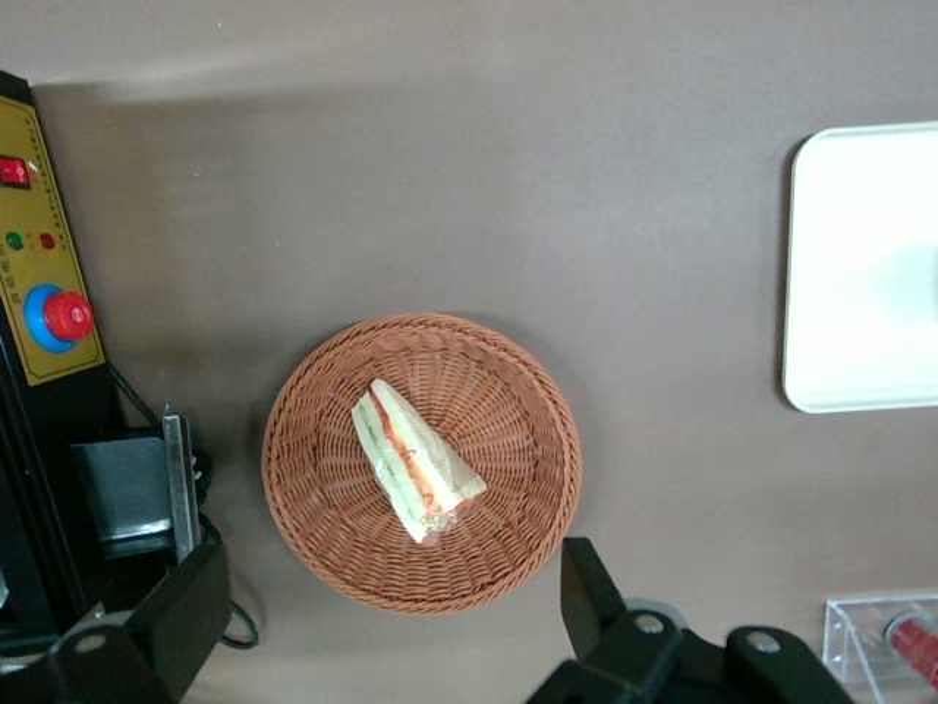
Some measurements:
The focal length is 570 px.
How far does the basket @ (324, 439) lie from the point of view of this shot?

55.7 cm

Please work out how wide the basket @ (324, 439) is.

29.2 cm

